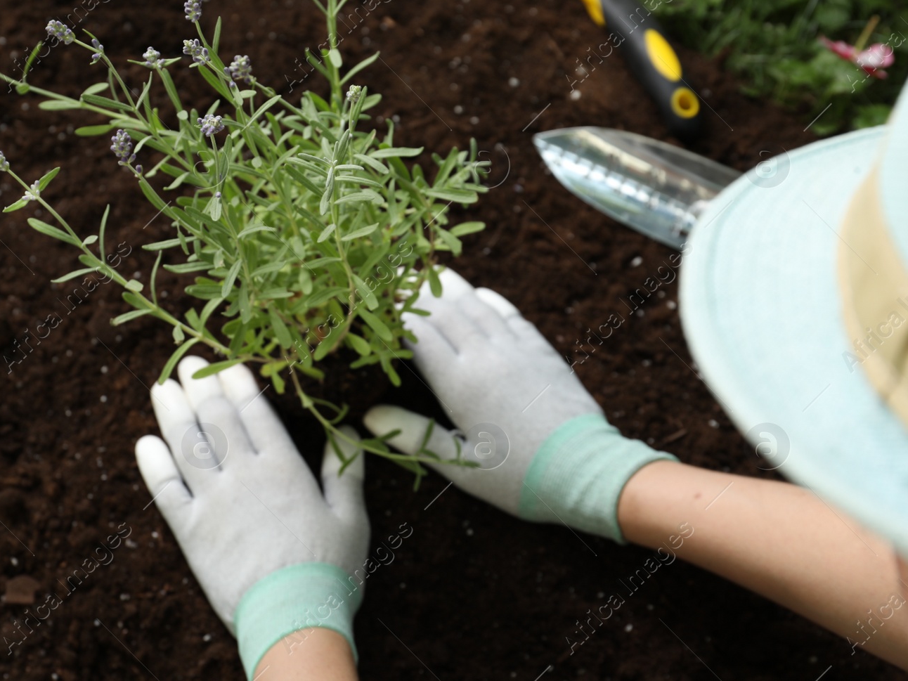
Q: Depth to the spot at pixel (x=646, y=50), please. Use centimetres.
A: The camera is 75.1 centimetres from the spot at pixel (x=646, y=50).
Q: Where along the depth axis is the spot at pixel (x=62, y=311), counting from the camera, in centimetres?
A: Estimated at 70.9 centimetres.
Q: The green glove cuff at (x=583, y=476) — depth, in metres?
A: Roughly 0.654 metres from the viewpoint.
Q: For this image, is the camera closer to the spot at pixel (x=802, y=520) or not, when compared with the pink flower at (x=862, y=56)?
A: Yes.
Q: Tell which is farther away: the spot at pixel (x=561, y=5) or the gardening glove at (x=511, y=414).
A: My answer is the spot at pixel (x=561, y=5).
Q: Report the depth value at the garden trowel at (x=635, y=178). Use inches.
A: I'd estimate 28.6 inches.
